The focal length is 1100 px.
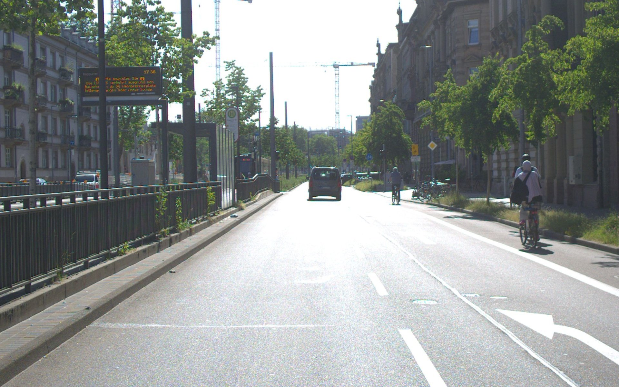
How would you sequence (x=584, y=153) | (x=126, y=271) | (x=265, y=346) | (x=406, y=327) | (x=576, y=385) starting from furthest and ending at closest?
(x=584, y=153)
(x=126, y=271)
(x=406, y=327)
(x=265, y=346)
(x=576, y=385)

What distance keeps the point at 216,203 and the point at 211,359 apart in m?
19.7

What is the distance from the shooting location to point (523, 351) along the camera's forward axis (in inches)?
385

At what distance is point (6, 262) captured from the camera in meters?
9.85

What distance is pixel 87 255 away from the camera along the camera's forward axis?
13.2 metres

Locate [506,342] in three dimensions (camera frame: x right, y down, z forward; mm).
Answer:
(1800, 1376, 10009)

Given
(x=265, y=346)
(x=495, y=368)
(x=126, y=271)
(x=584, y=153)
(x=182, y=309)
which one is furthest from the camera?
(x=584, y=153)

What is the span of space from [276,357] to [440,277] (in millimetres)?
7482

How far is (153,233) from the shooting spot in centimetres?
1824

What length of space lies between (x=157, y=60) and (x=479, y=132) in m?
20.9

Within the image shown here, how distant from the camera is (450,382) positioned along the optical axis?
8.17 m

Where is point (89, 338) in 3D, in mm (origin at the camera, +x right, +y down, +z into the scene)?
(-1990, 1348, 10088)

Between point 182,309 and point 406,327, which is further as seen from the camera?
point 182,309

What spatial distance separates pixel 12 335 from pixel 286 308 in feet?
12.5

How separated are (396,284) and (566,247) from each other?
29.8ft

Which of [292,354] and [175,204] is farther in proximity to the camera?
[175,204]

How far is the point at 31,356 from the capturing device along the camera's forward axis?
8.44m

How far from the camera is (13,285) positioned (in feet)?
32.9

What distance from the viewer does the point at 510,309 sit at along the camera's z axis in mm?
12631

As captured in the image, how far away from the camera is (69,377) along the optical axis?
321 inches

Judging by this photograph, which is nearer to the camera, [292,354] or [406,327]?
[292,354]

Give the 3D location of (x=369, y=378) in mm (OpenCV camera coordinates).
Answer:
(463, 1400, 8246)

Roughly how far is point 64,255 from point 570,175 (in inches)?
1344
